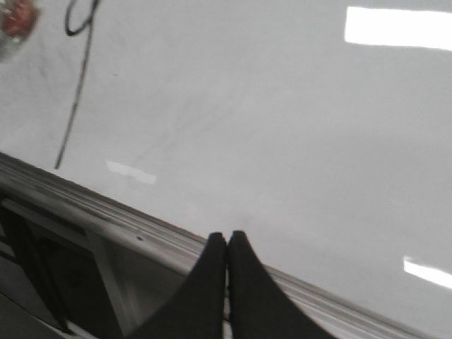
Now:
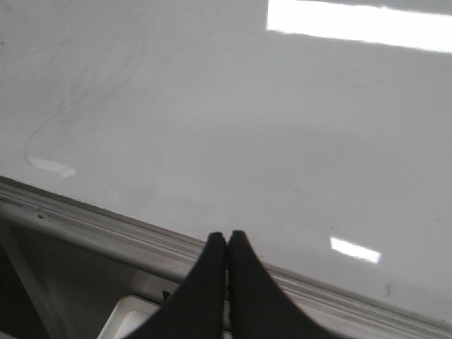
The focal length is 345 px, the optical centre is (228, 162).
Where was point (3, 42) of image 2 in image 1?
[117, 74]
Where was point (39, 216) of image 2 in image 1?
[139, 238]
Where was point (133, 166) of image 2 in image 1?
[228, 196]
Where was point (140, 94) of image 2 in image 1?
[239, 127]
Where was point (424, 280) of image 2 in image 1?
out of view
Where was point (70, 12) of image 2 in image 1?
[177, 47]
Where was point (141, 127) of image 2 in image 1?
[238, 158]
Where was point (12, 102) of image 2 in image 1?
[121, 129]
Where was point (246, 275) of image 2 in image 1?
on the gripper
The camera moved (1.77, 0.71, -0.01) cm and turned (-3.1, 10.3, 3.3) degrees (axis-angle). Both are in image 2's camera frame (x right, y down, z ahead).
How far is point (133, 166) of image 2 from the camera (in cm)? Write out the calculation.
Same point in image 1: (228, 196)
Lens distortion: small
Without the rotation = (228, 196) rotated by (3.1, -10.3, -3.3) degrees = (167, 179)
Disparity in x = 167 − 133 = 34 px
Pixels from centre = 167 − 228 = -61 px
Depth = (focal length × move right − pixels from centre × move ahead) / disparity = (345 × 1.77 − (-61) × (-0.01)) / 34 = (610.65 − 0.61) / 34 = 610.04 / 34 = 17.9 cm
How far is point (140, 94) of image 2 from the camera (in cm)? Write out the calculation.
Same point in image 1: (239, 127)
Lens distortion: small
Without the rotation = (239, 127) rotated by (3.1, -10.3, -3.3) degrees = (174, 109)
Disparity in x = 174 − 140 = 34 px
Pixels from centre = 174 − 228 = -54 px
Depth = (focal length × move right − pixels from centre × move ahead) / disparity = (345 × 1.77 − (-54) × (-0.01)) / 34 = (610.65 − 0.54) / 34 = 610.11 / 34 = 17.9 cm
